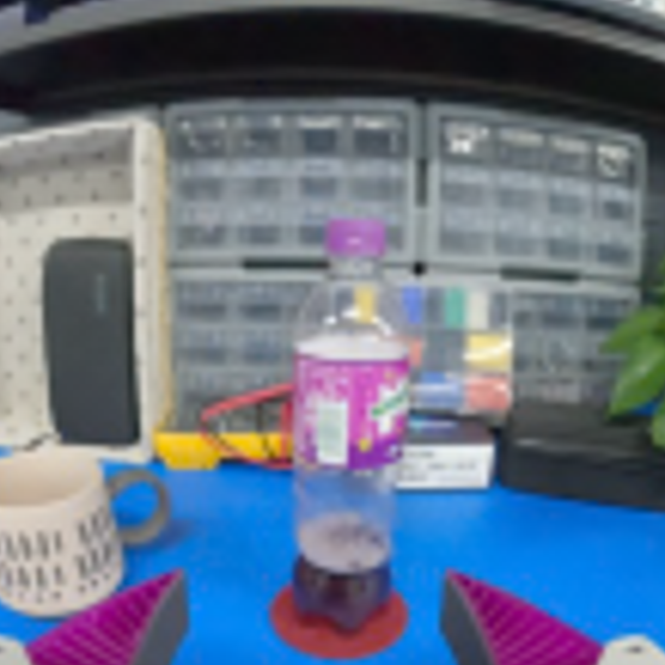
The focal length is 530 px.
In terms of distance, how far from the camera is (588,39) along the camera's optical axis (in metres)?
0.39

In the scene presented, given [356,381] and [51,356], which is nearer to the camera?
[356,381]

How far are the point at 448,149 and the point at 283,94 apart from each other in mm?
275

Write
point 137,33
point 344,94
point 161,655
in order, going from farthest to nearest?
point 344,94
point 137,33
point 161,655

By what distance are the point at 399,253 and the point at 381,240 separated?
0.32 metres

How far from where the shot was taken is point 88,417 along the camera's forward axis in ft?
1.69

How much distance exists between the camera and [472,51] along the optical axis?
50.4cm

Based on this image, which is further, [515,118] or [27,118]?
[27,118]

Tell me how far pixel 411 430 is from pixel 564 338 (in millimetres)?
230

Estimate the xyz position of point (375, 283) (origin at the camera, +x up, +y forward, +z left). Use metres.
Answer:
(0.023, 0.253, -0.020)

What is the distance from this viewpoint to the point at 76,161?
1.734 ft

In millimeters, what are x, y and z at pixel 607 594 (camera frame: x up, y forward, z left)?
(-182, 311, -200)

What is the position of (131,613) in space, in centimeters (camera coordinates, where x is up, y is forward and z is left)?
(-7.5, 12.2, 5.4)

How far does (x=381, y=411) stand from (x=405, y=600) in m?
0.16

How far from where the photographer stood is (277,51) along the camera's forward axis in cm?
54.4

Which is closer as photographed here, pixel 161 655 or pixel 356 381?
pixel 161 655

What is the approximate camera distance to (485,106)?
2.241ft

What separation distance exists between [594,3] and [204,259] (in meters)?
0.48

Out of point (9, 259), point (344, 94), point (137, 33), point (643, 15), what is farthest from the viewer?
point (344, 94)

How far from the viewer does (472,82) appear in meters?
0.66

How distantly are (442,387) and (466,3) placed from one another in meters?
0.37

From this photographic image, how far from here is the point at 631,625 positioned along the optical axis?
10.79 inches

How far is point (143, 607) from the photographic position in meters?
0.13
